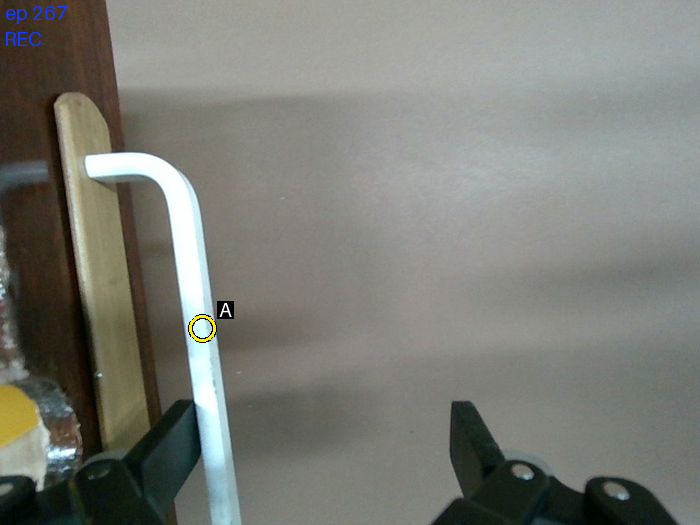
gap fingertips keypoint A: 6.3 cm.
